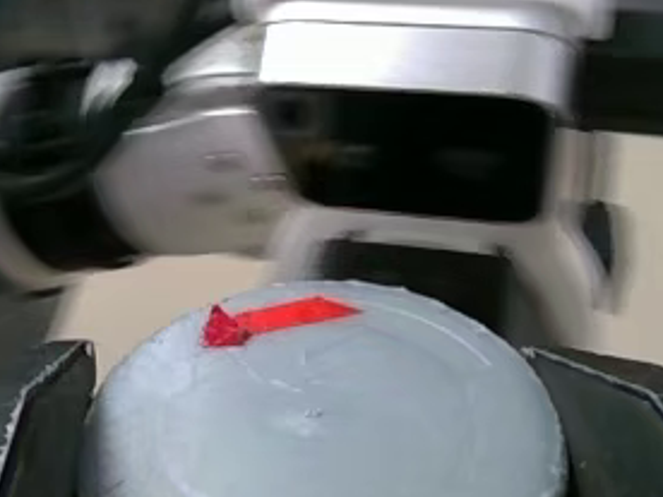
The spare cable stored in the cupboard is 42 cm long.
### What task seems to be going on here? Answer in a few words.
Gripping a round grey object

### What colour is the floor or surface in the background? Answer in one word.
Beige

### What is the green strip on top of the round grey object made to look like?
The strip is red, not green.

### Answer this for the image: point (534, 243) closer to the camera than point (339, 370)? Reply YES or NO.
NO.

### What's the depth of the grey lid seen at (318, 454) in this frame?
About 0.086 m.

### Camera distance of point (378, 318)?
About 0.103 m.

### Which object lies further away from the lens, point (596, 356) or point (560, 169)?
Point (560, 169).

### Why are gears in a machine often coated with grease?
Grease reduces friction and wear between the moving teeth.

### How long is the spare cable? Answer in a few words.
42 cm

